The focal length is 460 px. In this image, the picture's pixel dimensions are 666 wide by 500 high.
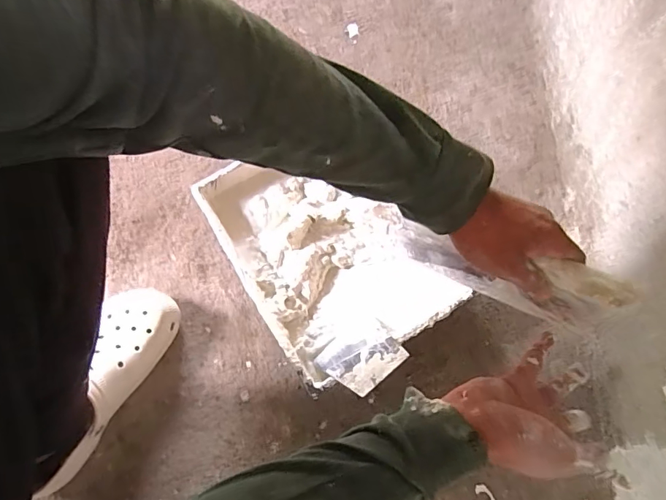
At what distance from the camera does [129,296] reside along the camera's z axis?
2.050ft

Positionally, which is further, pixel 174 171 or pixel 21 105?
pixel 174 171

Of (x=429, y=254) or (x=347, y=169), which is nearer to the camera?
(x=347, y=169)

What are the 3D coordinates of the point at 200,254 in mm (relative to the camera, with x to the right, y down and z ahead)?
(-197, 8, 681)

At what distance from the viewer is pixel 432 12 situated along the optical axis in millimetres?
835

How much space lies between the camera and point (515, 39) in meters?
0.813

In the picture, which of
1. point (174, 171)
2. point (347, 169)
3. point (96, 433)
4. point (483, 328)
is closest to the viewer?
point (347, 169)

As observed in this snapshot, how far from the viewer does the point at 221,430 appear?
0.601 m

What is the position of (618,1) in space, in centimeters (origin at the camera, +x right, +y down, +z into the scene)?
(36.2, -31.5, 58.7)

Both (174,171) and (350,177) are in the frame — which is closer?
(350,177)

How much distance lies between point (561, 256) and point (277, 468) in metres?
0.296

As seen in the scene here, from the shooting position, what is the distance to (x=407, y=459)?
13.65 inches

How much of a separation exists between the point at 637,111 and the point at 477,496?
1.670ft

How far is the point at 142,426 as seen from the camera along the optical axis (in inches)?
23.52

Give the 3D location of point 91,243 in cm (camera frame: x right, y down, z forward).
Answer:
(-15.8, -0.4, 30.1)

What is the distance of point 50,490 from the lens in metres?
0.551

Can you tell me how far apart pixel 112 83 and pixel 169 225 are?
1.557ft

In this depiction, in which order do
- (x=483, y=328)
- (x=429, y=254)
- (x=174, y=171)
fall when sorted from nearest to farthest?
(x=429, y=254)
(x=483, y=328)
(x=174, y=171)

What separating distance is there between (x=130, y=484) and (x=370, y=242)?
0.447m

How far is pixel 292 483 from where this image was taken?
1.110ft

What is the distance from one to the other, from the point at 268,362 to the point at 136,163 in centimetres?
37.9

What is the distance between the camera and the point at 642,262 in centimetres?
52.6

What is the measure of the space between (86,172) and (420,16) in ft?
2.422
